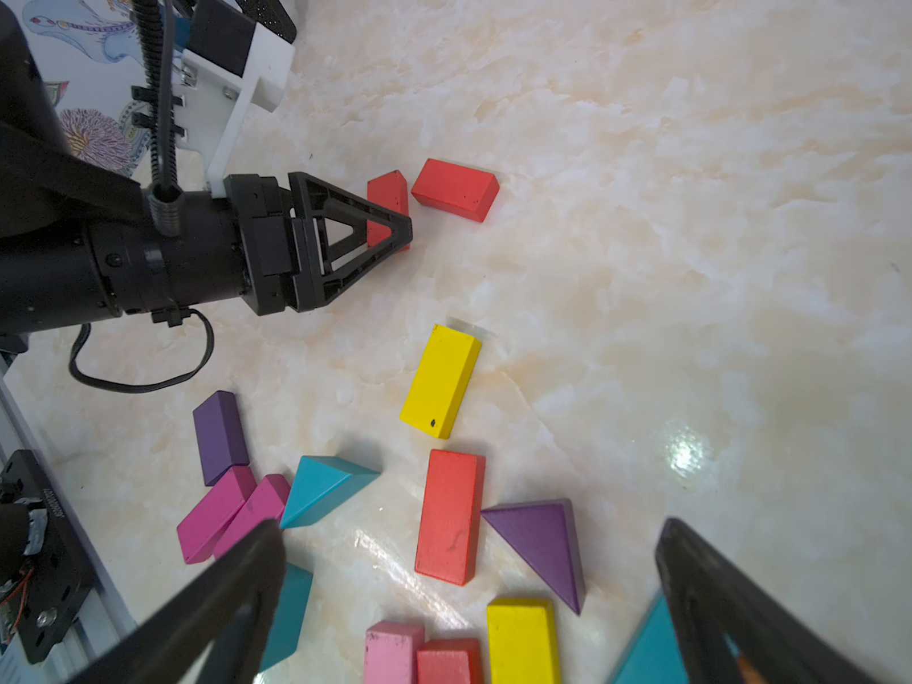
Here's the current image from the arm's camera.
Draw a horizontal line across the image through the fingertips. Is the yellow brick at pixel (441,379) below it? no
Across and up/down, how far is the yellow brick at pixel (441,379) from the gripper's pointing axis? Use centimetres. 1.8 centimeters left and 4.1 centimeters down
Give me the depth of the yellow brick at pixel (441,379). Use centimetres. 23.1 centimeters
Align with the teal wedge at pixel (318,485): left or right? left
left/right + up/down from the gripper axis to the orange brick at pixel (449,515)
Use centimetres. 1.2 centimeters left and 8.8 centimeters down
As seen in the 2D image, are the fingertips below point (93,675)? no
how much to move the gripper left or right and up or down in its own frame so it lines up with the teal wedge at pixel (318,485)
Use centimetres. 9.1 centimeters left and 9.1 centimeters down
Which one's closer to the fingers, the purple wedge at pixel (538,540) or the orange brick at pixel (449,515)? the purple wedge
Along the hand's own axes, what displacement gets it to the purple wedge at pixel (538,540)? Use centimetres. 3.0 centimeters right, 7.0 centimeters down and 5.3 centimeters forward
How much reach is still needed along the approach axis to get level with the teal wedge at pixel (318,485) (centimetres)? 10.1 centimeters
